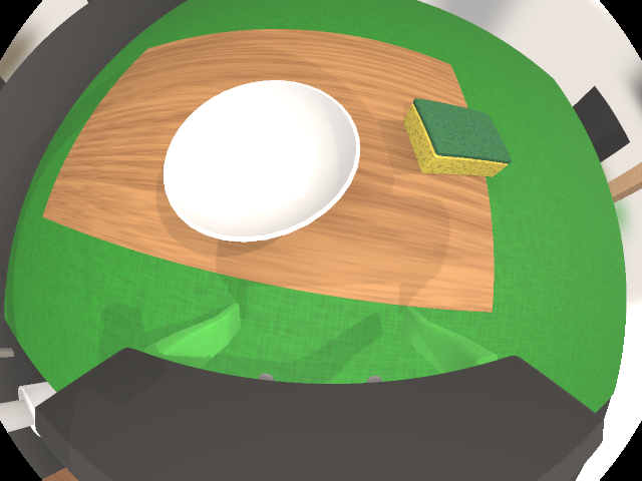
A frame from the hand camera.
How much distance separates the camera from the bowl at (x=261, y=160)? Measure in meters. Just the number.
0.180

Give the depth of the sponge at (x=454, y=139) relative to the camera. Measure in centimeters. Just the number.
16.2

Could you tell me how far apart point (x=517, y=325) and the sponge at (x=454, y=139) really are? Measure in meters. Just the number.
0.191

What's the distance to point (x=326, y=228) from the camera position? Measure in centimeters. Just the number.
17.2

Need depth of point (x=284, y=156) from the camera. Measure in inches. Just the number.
7.2

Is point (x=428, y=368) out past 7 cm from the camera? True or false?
True.

